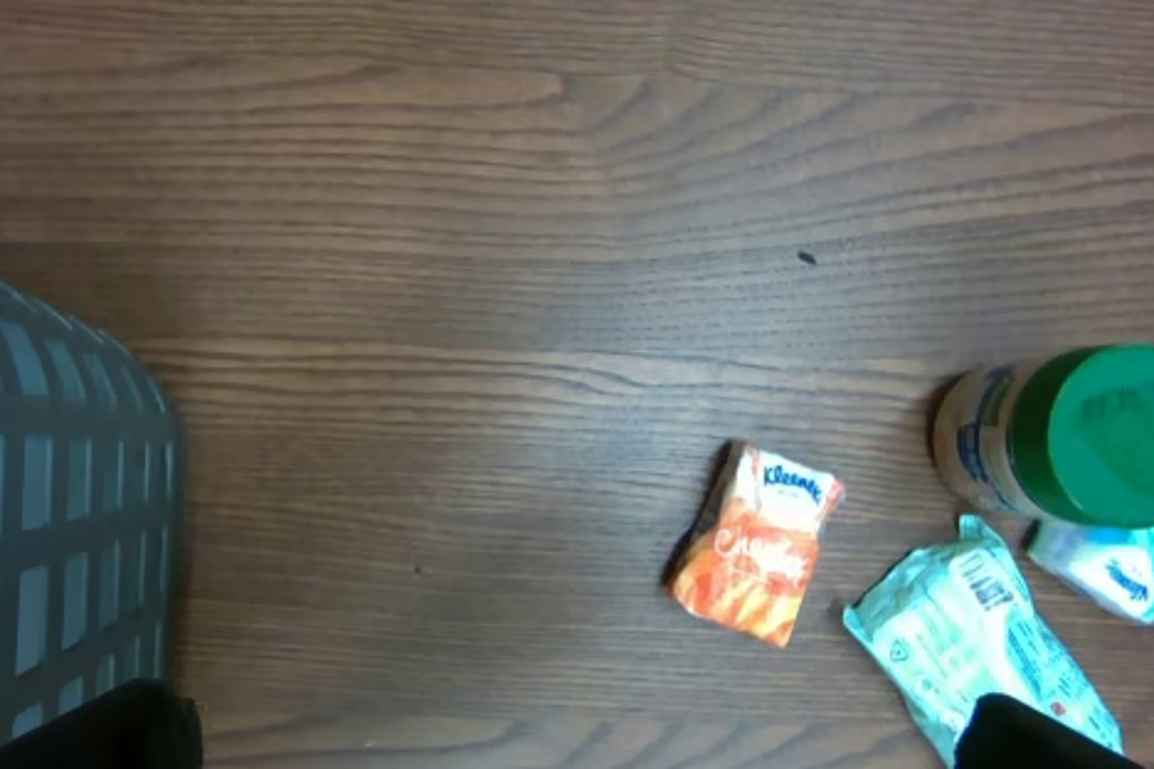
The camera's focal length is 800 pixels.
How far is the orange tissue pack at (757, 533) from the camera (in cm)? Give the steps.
Actual span ≈ 7.2 cm
Edge pixels: (724, 624), (785, 460)
Apparent span = √((785 - 724)² + (624 - 460)²) = 175 px
Depth = focal length × actual span / apparent span = 800 × 7.2 / 175 = 32.9 cm
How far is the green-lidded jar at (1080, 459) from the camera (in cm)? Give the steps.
Actual span ≈ 6.1 cm
Edge pixels: (1080, 351), (1080, 523)
Apparent span = 523 - 351 = 172 px
Depth = focal length × actual span / apparent span = 800 × 6.1 / 172 = 28.4 cm
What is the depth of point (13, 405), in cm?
20.5
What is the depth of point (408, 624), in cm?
35.2
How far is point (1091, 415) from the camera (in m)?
0.277
